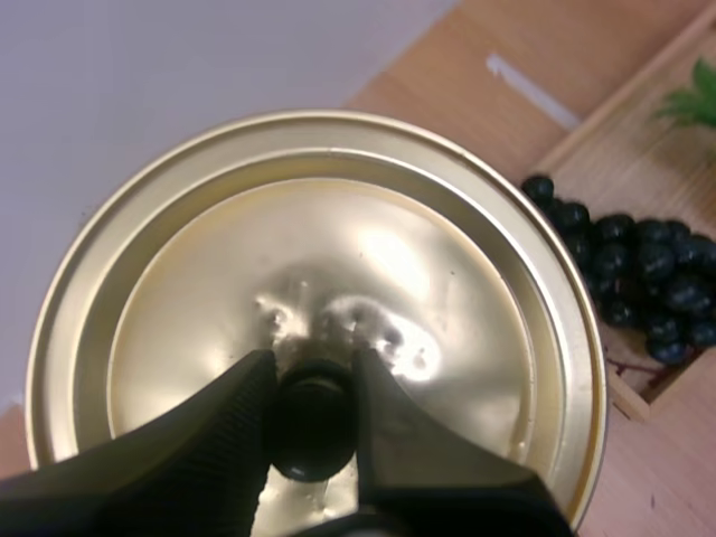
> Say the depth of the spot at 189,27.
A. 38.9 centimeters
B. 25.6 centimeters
A. 38.9 centimeters
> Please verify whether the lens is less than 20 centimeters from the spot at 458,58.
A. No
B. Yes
A. No
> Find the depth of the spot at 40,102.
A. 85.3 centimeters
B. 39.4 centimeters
B. 39.4 centimeters
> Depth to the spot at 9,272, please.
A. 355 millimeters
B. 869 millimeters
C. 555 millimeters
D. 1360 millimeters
A. 355 millimeters
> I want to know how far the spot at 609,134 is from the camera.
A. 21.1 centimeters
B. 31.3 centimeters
B. 31.3 centimeters
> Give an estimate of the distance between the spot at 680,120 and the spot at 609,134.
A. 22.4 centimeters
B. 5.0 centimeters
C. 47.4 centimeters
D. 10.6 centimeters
B. 5.0 centimeters
